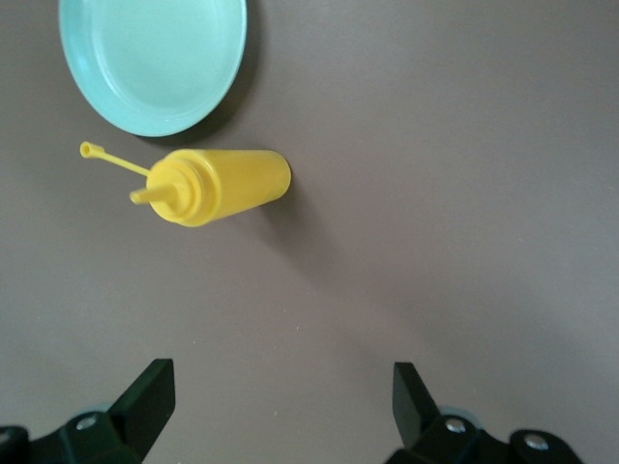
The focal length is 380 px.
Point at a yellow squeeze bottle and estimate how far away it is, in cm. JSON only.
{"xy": [196, 188], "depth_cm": 21.5}
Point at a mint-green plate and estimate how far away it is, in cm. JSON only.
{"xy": [153, 63], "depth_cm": 36.4}
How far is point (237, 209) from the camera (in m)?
0.260
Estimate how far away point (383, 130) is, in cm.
32.1
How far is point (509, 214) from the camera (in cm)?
30.6
